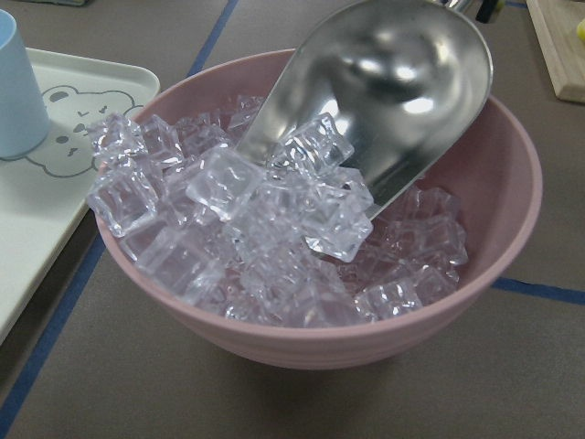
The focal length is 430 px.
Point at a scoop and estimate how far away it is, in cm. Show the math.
Location: (398, 70)
Edges: (296, 51), (451, 144)
Apparent span = sqrt((451 - 296)**2 + (144 - 51)**2) = 181 px
Real span ~ 9.6 cm
Depth = focal length * real span / apparent span = 430 * 9.6 / 181 = 22.8 cm
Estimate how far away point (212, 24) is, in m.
0.45
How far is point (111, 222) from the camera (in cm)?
17.4
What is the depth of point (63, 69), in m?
0.39
